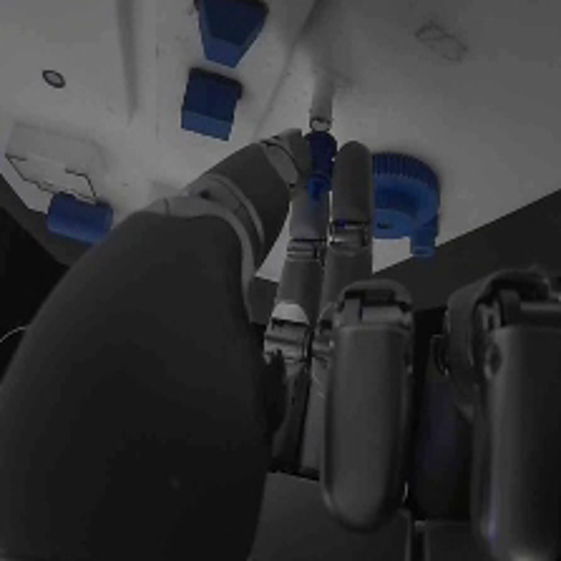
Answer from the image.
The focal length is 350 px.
Input: Please tell me the depth of the spot at 524,247 as seen from the camera. Measure in centimetres.
Output: 22.3 centimetres
Input: How far does the camera sit from the spot at 378,79 (centimetres)?
Output: 13.4 centimetres
Input: Which object, the spot at 353,41 or the spot at 212,132, has more distance to the camera?
Output: the spot at 212,132
Input: what depth is the spot at 99,26 at
Measure in centimetres.
Output: 11.2 centimetres
Input: Report the depth value at the spot at 94,74. Measure in centimetres.
Output: 13.6 centimetres
Input: distance the spot at 524,247 and the spot at 94,59
Measure in centimetres.
Output: 28.6 centimetres
Input: I'm wondering how far the spot at 378,79 is from the spot at 99,26. Measure in centimetres.
Output: 11.7 centimetres
